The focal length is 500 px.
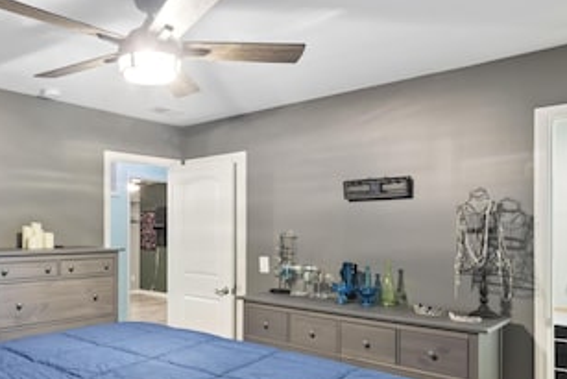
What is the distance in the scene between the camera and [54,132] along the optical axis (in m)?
3.82

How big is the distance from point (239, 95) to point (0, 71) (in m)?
1.73

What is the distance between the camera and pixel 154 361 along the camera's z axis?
1.92 m

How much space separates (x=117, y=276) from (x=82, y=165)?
1025mm

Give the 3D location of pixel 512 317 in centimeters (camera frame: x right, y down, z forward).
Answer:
(136, 80, 336)

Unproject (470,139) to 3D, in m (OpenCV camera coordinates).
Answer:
(1.14, -0.29, 3.58)

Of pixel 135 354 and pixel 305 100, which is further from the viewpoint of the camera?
pixel 305 100

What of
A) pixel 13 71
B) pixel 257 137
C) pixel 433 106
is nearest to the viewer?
pixel 13 71

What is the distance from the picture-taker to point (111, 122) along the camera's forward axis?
429 cm

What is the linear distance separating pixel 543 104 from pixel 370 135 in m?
1.05

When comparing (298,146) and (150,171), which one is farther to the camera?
(150,171)

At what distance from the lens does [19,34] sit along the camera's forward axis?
2586 mm

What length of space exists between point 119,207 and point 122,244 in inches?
18.3

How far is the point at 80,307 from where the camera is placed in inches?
131

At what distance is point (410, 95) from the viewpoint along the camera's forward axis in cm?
379

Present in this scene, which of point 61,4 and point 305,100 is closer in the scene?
point 61,4

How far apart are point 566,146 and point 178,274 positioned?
3419mm

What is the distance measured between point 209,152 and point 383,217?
70.4 inches

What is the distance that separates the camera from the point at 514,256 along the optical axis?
3377mm

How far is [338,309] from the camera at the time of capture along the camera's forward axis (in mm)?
3488

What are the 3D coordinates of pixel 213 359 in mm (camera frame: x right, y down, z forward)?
(-292, 700, 1998)

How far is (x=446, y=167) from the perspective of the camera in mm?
3649

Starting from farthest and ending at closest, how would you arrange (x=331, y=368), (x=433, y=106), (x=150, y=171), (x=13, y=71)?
(x=150, y=171) > (x=433, y=106) > (x=13, y=71) > (x=331, y=368)
